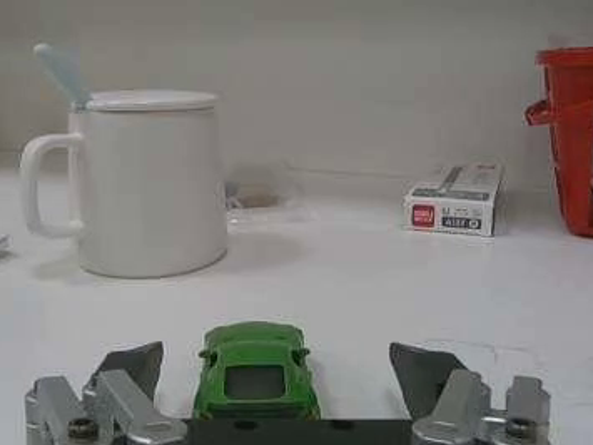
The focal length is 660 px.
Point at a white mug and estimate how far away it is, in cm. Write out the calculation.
Location: (136, 183)
Opposite edges: (22, 193), (222, 176)
Size in the image = sqrt((222 - 22)**2 + (193 - 176)**2) = 201 px
Actual size ~ 10.8 cm
Distance = focal length * actual size / size in the image = 660 * 10.8 / 201 = 35.5 cm
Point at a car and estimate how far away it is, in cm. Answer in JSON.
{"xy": [256, 370], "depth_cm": 20.5}
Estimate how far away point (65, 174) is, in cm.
67.5
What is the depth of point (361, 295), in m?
0.323
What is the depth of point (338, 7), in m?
0.611
